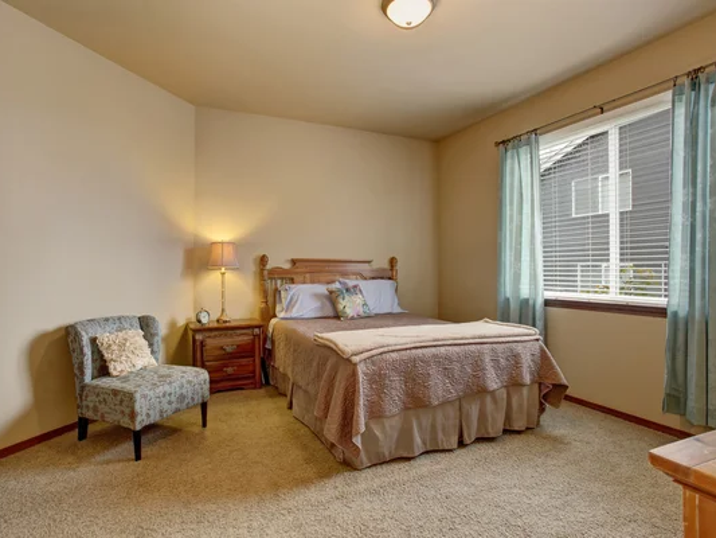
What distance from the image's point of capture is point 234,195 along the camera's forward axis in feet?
13.4

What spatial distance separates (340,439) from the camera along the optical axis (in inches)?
85.0

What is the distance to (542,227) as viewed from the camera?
148 inches

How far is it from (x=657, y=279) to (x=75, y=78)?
14.8 ft

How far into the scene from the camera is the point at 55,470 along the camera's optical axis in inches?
85.1

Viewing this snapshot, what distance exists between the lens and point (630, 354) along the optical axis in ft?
10.0

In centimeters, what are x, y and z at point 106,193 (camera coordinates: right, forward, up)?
(-200, 302, 60)

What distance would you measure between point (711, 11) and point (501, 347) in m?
2.52

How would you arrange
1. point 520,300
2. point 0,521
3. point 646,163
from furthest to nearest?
1. point 520,300
2. point 646,163
3. point 0,521

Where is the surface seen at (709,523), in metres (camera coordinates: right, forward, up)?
(0.60, 0.69, -0.43)

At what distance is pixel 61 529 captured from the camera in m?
1.66

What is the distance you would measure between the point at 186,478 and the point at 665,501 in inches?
95.7

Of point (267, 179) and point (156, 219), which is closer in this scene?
point (156, 219)

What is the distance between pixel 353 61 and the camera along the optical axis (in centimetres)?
311

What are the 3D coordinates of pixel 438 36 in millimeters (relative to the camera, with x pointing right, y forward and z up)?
(567, 2811, 1649)

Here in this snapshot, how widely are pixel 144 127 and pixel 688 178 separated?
4.13 m

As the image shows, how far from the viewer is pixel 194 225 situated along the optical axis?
12.8 feet

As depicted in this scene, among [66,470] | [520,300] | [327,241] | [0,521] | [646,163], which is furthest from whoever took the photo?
[327,241]

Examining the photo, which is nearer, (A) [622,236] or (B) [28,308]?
(B) [28,308]

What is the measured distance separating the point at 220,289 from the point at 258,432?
1.75 meters

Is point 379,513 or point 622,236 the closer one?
point 379,513

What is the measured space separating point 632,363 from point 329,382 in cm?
233

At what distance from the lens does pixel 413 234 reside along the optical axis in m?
5.07
